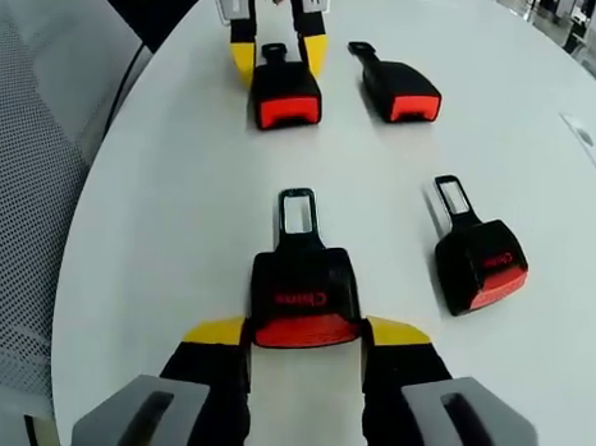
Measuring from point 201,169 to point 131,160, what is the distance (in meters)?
0.07

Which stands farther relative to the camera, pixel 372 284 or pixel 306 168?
pixel 306 168

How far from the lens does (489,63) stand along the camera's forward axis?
0.29 meters

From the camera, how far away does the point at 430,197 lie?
170 millimetres

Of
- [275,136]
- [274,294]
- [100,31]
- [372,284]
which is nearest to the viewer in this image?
[274,294]

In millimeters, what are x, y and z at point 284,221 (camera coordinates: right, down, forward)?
(-8, -1, 157)

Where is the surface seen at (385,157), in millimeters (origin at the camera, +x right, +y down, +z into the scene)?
(65, -47, 188)

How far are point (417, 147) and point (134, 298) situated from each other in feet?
0.74

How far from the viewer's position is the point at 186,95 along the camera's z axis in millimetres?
236

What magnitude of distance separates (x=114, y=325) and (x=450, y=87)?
0.37m

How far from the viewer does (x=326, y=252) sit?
0.433 feet

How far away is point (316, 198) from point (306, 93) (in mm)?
78

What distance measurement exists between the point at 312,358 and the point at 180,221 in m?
0.11

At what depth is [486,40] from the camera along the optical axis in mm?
339

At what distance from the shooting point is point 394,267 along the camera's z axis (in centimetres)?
14.7

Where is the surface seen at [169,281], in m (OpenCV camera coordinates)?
(-0.075, 0.035, 0.144)

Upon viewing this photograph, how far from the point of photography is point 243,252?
0.15m

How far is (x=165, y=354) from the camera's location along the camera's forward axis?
12.3cm

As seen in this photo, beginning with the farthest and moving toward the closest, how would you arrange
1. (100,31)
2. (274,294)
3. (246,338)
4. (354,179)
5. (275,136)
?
(100,31)
(275,136)
(354,179)
(274,294)
(246,338)

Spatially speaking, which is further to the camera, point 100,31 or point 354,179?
point 100,31

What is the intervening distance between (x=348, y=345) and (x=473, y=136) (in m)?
0.21

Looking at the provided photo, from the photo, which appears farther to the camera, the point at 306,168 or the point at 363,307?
the point at 306,168

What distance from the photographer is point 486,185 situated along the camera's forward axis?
0.17 meters
